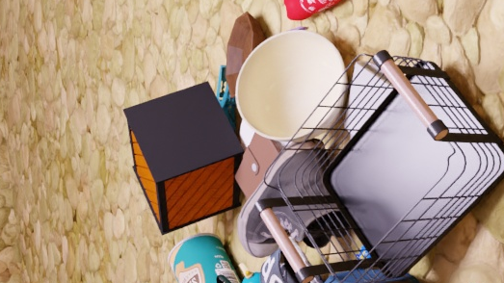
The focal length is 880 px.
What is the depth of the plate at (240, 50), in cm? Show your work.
Opposite edges: (248, 12), (233, 97)
Actual size ~ 13.1 cm
Apparent size = sqrt((248 - 233)**2 + (97 - 12)**2) = 86 px
Distance = focal length * actual size / apparent size = 880 * 13.1 / 86 = 134.0 cm
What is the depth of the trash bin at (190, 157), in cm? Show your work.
Opposite edges: (165, 95), (211, 217)
Actual size ~ 20.6 cm
Apparent size = sqrt((211 - 165)**2 + (217 - 95)**2) = 130 px
Distance = focal length * actual size / apparent size = 880 * 20.6 / 130 = 139.4 cm
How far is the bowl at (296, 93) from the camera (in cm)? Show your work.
Opposite edges: (287, 31), (287, 142)
Actual size ~ 14.7 cm
Apparent size = 142 - 31 = 111 px
Distance = focal length * actual size / apparent size = 880 * 14.7 / 111 = 116.5 cm
